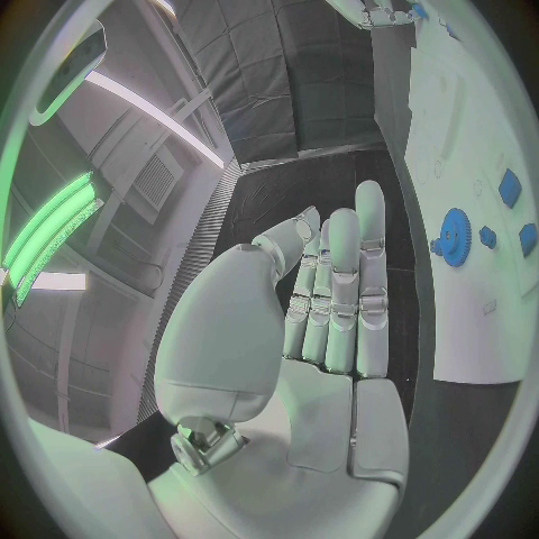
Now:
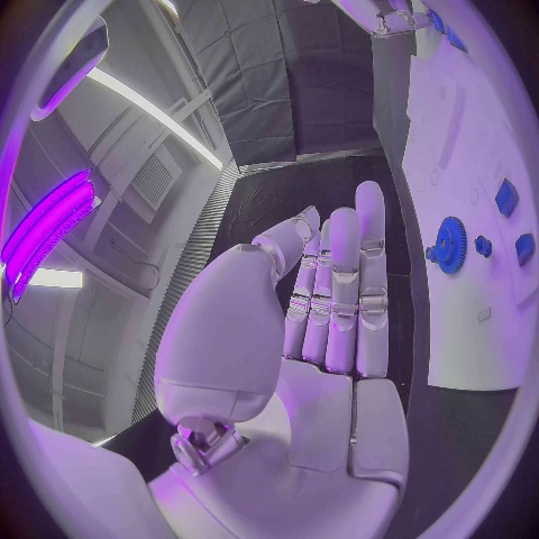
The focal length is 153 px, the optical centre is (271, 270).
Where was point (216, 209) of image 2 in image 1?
[218, 208]
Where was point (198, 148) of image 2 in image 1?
[199, 148]
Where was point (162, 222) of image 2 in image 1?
[164, 223]
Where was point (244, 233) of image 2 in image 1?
[246, 230]
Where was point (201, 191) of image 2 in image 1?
[203, 190]
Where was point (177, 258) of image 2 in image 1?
[181, 258]
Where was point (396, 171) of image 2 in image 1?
[399, 165]
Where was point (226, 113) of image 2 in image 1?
[226, 112]
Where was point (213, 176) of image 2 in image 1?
[215, 175]
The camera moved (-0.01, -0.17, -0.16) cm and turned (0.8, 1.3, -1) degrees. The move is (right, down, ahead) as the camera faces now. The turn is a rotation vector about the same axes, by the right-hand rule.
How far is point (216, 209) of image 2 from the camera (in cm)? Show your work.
Match in image 1: (218, 208)
Lens distortion: too large to triangulate
Depth by eye ≈ 135.9 cm
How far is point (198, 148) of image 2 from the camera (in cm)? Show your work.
Match in image 1: (199, 148)
Lens distortion: too large to triangulate
Depth by eye ≈ 131.3 cm
